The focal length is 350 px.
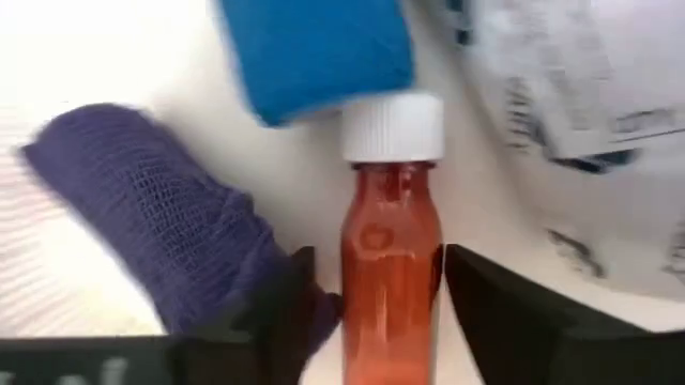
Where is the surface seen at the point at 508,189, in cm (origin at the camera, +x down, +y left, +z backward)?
(-0.2, -5.4, -11.4)

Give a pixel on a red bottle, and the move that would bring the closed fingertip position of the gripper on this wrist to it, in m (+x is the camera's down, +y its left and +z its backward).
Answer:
(391,266), offset (0.000, -0.002, 0.019)

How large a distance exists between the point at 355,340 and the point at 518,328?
45mm

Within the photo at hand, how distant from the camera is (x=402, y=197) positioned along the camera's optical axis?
0.296ft

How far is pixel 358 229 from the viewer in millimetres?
93

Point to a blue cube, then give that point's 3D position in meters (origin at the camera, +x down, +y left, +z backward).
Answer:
(316, 48), at (-0.031, 0.006, -0.074)

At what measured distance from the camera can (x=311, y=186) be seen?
0.121 meters

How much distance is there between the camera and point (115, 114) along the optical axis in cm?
9.0

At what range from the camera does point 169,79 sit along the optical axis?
0.380 ft

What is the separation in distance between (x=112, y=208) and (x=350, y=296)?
0.065 metres

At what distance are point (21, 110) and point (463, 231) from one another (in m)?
0.163

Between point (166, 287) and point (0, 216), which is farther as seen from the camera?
point (0, 216)

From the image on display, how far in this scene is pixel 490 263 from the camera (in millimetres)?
89

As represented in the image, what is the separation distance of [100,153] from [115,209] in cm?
1.4

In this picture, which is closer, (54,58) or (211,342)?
(211,342)

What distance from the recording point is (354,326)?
0.317 ft

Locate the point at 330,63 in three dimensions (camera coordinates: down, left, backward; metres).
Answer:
(-0.029, 0.003, -0.075)

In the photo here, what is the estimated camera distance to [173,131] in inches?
4.74

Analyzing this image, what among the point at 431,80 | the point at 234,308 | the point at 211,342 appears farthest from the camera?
the point at 431,80
